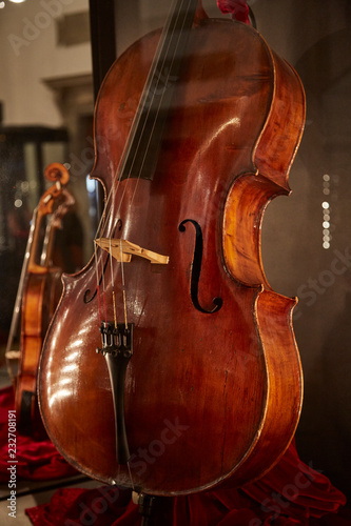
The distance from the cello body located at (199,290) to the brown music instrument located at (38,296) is 2.0 feet.
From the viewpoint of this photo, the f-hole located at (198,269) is 4.1 feet away.
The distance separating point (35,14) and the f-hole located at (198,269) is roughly 2.8 feet.
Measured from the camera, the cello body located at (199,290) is 4.0 feet away.
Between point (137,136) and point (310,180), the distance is 1.3 feet.
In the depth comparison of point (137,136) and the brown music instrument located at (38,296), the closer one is point (137,136).
